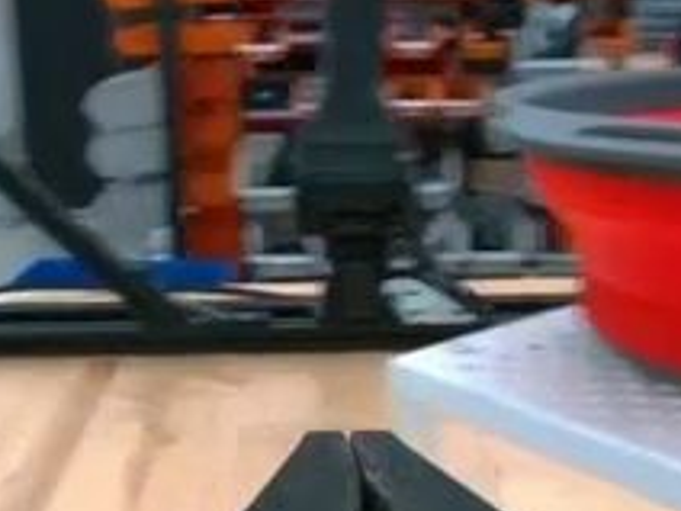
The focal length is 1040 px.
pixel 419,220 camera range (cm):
78.4
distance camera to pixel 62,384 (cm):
70.7
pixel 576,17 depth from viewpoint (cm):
258.4
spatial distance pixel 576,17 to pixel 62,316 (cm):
204.2
